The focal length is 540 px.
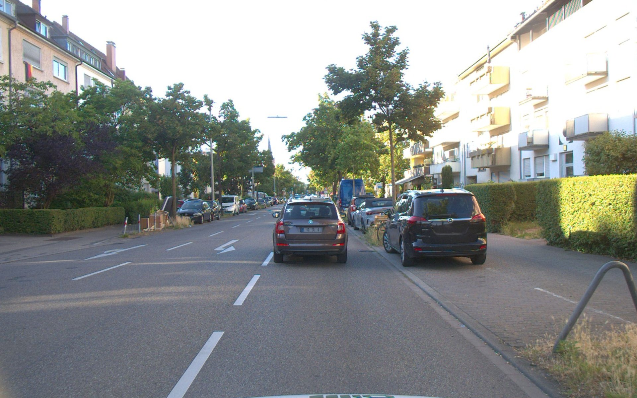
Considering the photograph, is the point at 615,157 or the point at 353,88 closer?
the point at 353,88

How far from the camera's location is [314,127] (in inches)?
1933

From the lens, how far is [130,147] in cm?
2963

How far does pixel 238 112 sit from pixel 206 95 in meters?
12.8

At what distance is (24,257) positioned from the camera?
642 inches

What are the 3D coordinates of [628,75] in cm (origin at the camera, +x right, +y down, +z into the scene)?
(1375, -516, 2419)

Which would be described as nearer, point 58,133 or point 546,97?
point 58,133

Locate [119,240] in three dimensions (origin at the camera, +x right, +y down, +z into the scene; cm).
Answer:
(-848, 179, 2230)

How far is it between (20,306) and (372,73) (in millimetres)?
12705

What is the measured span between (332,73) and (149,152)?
18.6 m

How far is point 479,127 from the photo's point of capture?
4077 centimetres

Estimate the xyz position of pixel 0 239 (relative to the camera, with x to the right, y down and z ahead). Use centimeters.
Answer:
(-1301, 170, 2157)

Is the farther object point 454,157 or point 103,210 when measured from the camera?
point 454,157

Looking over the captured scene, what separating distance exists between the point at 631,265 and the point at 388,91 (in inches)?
515

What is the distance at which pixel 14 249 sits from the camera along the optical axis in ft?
59.8

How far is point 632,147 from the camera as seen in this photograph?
67.8ft

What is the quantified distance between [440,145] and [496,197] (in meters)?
34.8

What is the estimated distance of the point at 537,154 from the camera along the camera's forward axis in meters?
34.0

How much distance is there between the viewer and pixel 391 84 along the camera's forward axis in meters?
17.5

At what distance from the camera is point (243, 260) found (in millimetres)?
12750

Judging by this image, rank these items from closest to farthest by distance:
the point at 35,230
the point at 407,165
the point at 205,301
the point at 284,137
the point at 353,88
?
the point at 205,301 → the point at 353,88 → the point at 35,230 → the point at 284,137 → the point at 407,165

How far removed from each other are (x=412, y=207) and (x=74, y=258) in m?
9.37

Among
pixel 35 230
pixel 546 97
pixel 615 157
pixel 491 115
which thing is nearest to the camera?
pixel 615 157
